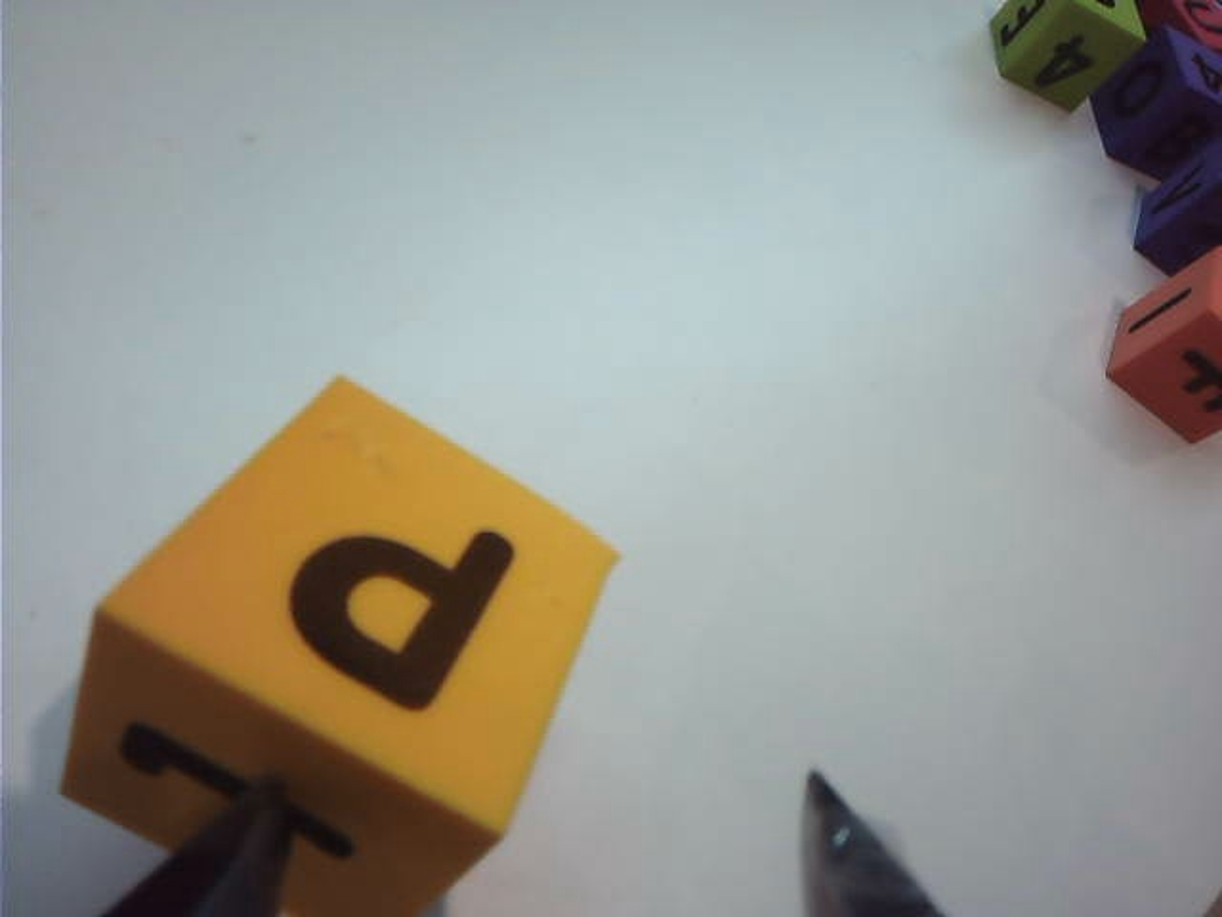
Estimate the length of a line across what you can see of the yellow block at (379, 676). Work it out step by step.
Actual span ≈ 5.2 cm
Edge pixels: (148, 558), (534, 755)
Apparent span = √((534 - 148)² + (755 - 558)²) = 433 px
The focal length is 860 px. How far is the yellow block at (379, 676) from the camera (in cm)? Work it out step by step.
Distance from the camera = focal length × actual span / apparent span = 860 × 5.2 / 433 = 10.3 cm
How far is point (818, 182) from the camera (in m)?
0.378
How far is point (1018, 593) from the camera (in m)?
0.310
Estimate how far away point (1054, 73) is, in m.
0.497
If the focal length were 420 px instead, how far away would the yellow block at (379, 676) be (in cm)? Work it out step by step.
Distance from the camera = focal length × actual span / apparent span = 420 × 5.2 / 433 = 5.0 cm
